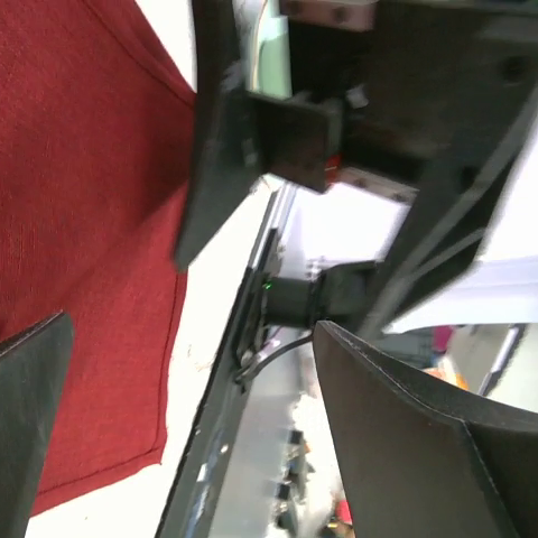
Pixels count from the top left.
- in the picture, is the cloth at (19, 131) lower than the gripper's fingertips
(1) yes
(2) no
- (2) no
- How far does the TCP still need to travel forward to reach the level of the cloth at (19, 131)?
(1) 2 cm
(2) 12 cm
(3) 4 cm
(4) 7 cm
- (4) 7 cm
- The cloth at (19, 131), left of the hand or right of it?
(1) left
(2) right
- (1) left
